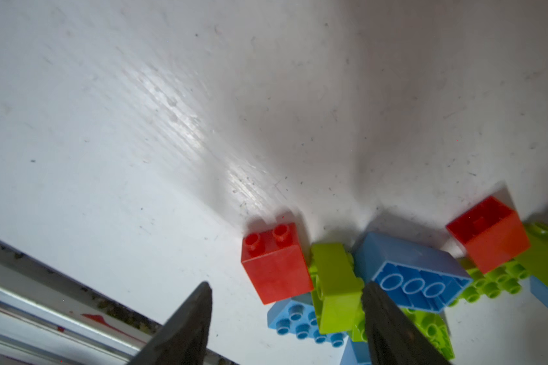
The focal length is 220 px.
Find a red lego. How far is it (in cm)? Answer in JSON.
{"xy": [272, 257], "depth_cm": 11.4}
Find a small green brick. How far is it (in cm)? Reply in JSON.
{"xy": [428, 322], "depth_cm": 15.5}
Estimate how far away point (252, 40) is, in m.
0.083
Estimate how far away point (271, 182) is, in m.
0.111
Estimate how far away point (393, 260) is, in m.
0.114
